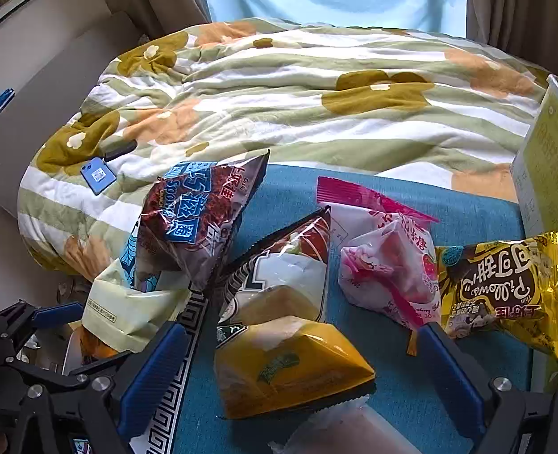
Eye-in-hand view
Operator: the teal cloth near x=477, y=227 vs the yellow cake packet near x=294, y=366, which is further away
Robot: teal cloth
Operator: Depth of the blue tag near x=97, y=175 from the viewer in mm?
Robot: 622
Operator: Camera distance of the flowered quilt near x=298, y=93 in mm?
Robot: 619
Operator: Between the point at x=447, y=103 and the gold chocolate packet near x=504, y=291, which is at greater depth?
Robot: point at x=447, y=103
